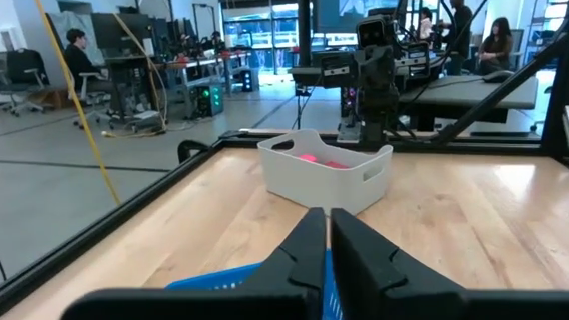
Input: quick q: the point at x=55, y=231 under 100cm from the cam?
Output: No.
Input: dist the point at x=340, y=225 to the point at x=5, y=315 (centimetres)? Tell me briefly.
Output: About 40.9cm.
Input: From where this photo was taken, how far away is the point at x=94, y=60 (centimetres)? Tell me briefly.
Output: 436.1cm, roughly.
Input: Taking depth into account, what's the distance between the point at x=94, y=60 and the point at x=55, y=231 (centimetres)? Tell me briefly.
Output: roughly 301.9cm
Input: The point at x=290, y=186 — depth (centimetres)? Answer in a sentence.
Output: I'd estimate 51.6cm.
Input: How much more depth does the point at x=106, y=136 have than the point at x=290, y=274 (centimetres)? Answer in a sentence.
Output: That's about 420.6cm.
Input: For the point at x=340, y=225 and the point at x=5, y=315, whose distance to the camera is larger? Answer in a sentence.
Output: It's the point at x=5, y=315.
